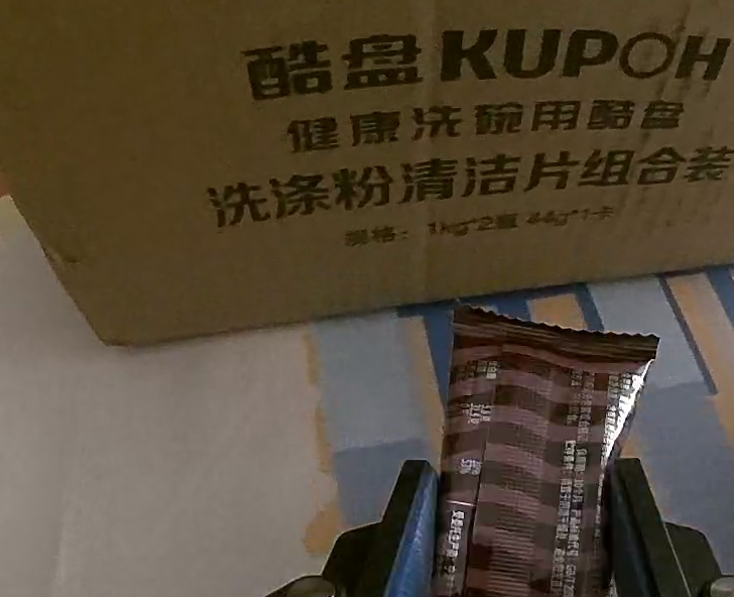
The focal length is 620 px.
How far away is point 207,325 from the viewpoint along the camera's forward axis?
0.590 ft

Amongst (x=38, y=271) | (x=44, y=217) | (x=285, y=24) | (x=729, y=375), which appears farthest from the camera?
(x=38, y=271)

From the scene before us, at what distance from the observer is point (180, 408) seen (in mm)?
177

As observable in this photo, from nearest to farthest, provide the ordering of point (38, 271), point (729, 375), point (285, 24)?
point (285, 24) < point (729, 375) < point (38, 271)

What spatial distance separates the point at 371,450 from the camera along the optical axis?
0.17 m

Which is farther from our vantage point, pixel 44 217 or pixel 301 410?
pixel 301 410

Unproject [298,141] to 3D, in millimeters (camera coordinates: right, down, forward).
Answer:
(-15, -33, 129)

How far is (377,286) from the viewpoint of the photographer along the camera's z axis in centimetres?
17.4

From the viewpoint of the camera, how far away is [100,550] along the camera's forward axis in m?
0.15

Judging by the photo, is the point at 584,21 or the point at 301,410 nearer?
the point at 584,21

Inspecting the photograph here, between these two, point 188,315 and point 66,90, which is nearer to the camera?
point 66,90

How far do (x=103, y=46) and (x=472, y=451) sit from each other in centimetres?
10.7

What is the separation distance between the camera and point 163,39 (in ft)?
0.35

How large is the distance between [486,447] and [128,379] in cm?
12.0

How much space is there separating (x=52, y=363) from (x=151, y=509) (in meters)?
0.07

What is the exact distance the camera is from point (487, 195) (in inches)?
5.82

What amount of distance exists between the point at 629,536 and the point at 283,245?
4.17 inches

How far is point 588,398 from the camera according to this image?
118 mm

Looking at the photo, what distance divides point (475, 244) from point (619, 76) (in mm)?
60

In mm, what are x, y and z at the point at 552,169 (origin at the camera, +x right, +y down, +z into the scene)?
(44, -31, 142)

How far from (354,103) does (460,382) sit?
6.2 centimetres

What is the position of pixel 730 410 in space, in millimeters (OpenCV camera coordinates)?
(106, 34, 159)

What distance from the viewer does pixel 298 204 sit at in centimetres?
14.5
